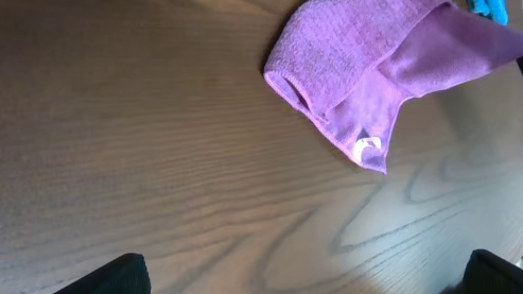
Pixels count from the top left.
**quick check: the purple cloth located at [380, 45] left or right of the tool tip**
Right

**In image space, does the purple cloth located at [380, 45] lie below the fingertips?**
No

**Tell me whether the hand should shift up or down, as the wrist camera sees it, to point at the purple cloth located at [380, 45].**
Up

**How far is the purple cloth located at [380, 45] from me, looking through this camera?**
About 13.6 in

